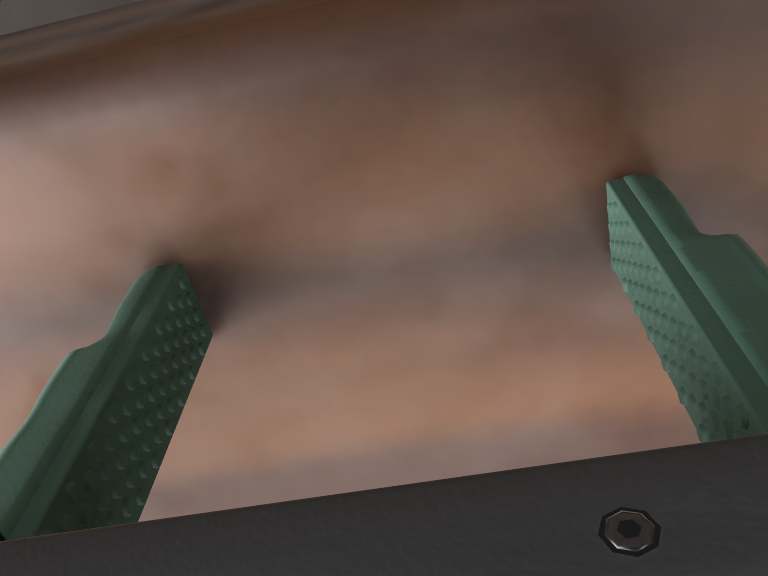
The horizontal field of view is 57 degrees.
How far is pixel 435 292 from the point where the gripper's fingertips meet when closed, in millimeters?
11

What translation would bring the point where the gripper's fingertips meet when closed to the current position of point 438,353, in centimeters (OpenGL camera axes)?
(1.0, -2.1, -1.1)

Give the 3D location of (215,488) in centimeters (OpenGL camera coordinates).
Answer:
(-4.5, -5.4, -18.9)

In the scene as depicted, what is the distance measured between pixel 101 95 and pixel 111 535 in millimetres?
94

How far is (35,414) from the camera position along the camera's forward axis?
0.11 meters

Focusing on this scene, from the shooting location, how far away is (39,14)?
94.1 centimetres

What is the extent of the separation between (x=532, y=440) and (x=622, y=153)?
0.08 metres

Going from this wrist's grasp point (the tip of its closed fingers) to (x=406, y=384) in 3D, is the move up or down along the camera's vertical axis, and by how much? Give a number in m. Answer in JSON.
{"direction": "down", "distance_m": 0.029}

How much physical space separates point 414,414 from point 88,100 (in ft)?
0.33

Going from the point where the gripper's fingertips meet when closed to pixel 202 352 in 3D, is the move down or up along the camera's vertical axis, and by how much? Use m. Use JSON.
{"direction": "down", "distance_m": 0.020}

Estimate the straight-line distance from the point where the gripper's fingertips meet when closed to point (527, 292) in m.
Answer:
0.03

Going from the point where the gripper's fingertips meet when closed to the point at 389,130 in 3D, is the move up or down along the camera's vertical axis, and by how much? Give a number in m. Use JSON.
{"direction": "up", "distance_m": 0.025}

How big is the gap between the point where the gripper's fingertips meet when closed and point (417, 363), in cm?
2.7

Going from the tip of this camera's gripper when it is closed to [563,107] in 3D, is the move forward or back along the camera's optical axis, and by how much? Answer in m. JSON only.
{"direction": "back", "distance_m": 0.019}

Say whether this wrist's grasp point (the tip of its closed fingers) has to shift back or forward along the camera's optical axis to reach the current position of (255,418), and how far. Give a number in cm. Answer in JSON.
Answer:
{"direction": "forward", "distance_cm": 2.3}

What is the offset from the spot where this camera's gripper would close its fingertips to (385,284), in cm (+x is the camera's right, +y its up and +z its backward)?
(-0.2, -0.5, -0.2)

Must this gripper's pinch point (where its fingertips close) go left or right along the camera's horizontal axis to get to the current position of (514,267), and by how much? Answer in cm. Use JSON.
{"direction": "right", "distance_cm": 2.6}

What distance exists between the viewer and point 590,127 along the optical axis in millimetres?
135

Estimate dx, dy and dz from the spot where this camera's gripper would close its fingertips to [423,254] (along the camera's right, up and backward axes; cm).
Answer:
(0.6, 0.2, 0.2)

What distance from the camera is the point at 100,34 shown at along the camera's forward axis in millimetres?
151
